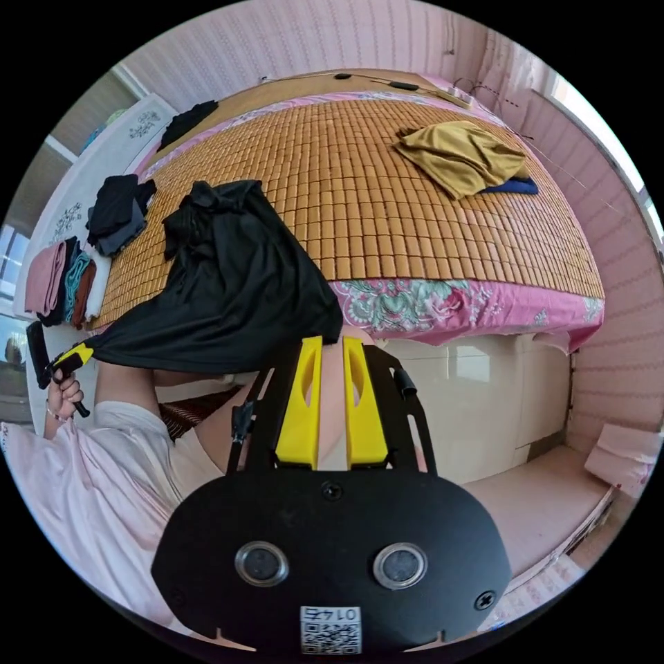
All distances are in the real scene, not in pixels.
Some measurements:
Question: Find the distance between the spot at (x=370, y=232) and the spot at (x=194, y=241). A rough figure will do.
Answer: 33 centimeters

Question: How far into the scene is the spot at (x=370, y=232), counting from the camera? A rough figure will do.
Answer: 29 centimeters

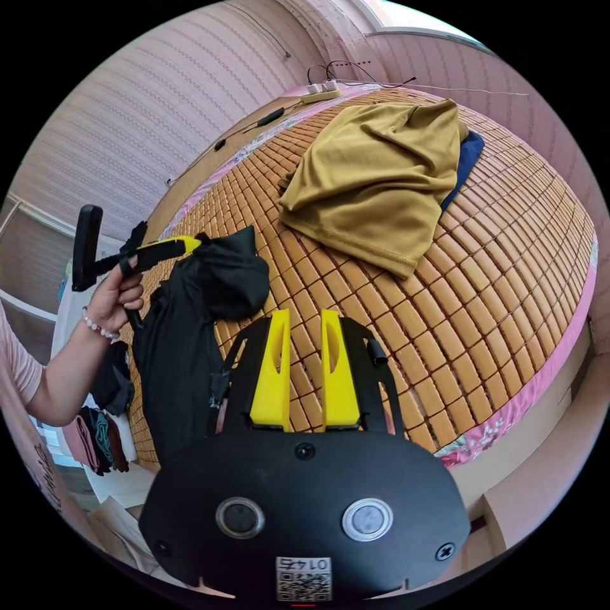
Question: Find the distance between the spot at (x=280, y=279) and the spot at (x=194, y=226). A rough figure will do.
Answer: 43 centimeters

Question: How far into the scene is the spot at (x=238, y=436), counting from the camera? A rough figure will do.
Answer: 5 centimeters

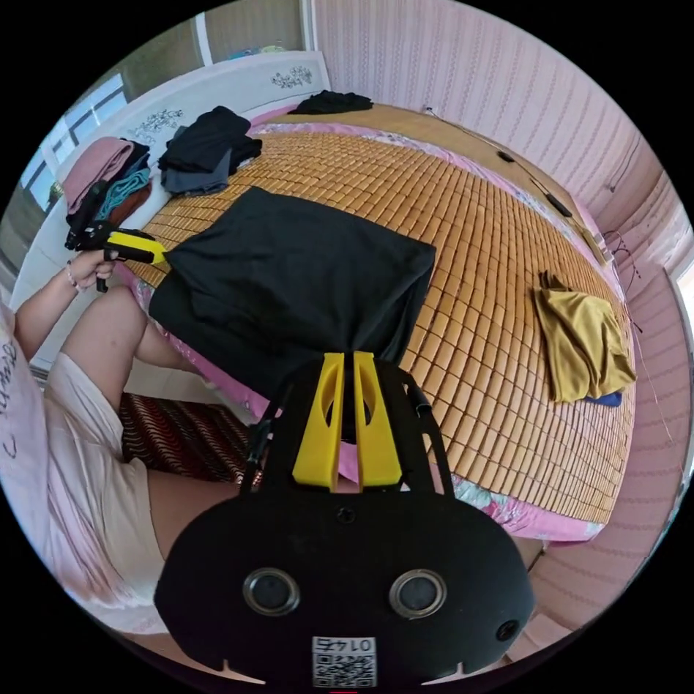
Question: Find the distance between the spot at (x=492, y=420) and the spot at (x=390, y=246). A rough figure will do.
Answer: 31 centimeters

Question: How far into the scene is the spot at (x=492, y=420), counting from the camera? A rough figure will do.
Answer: 24 centimeters

